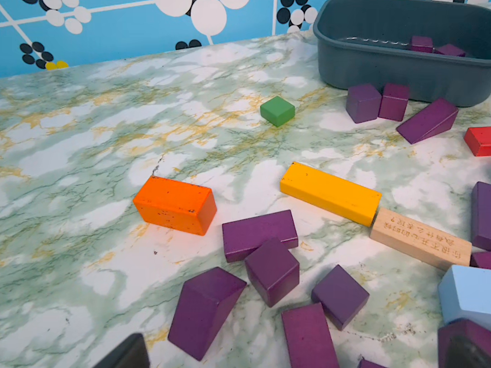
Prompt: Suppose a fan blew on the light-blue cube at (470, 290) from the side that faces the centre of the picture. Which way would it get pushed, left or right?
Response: Right

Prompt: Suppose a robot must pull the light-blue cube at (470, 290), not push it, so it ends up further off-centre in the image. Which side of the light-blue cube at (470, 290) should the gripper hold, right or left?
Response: Right

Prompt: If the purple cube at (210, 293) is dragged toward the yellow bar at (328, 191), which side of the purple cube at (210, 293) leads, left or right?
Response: Right

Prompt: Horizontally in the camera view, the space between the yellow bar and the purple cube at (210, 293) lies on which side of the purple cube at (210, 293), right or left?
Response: Right

